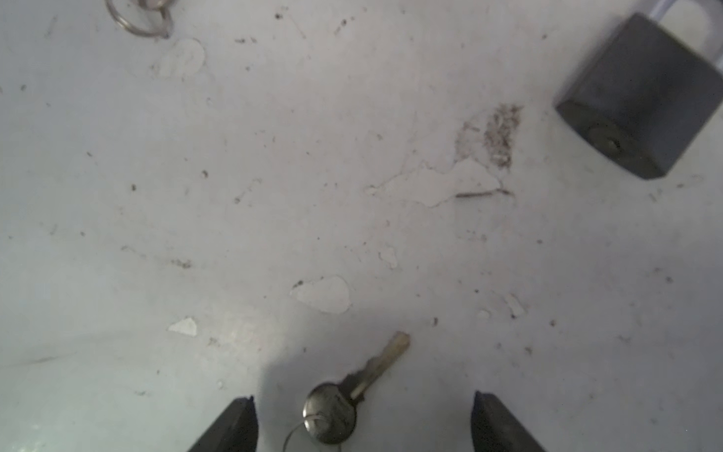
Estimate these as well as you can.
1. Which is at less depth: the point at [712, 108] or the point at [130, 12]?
point at [712, 108]
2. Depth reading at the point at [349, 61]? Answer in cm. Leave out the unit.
10.2
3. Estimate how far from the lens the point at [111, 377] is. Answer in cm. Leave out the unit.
10.7
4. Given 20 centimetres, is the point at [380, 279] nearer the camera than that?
yes
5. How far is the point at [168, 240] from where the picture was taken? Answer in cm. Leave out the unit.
10.6
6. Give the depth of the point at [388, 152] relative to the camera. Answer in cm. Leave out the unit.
10.2
